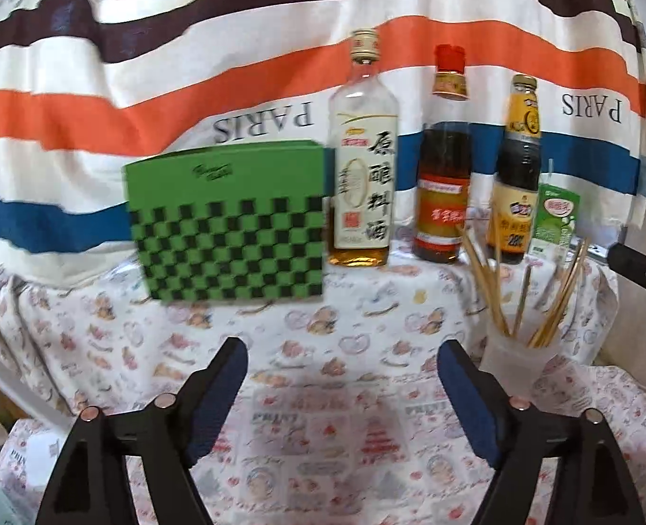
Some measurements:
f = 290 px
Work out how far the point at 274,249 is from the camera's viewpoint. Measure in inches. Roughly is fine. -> 10 in
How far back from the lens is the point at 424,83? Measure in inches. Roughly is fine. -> 10 in
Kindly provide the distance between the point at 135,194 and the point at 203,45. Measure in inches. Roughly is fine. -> 6 in
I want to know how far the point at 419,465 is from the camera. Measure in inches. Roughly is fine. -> 9 in
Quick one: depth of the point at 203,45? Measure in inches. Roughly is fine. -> 8 in
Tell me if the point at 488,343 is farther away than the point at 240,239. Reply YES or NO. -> YES
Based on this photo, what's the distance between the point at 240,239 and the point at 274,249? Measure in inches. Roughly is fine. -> 1 in
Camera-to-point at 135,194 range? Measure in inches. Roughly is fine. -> 8 in
